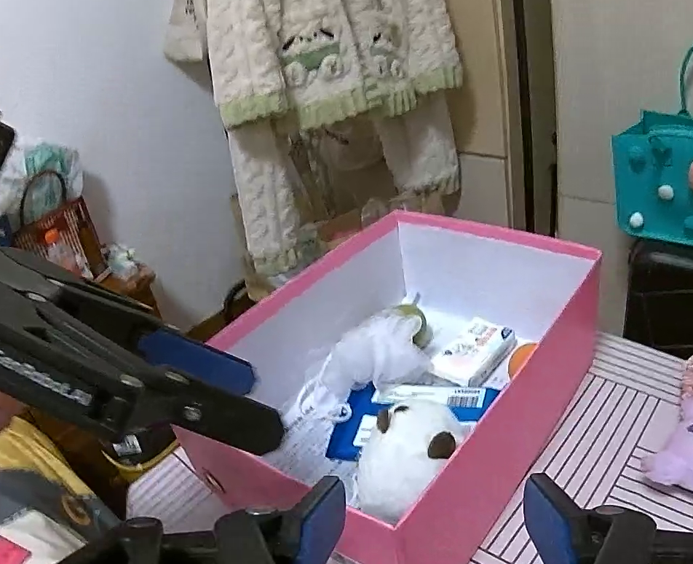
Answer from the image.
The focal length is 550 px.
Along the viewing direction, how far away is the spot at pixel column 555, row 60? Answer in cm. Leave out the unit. 96.1
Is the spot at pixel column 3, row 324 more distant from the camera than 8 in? No.
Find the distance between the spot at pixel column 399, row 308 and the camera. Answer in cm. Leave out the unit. 48.9
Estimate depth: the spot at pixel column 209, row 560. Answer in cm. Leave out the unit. 9.1
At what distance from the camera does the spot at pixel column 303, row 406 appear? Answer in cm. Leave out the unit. 44.3
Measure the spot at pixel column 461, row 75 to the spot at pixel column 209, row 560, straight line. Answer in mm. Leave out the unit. 1178
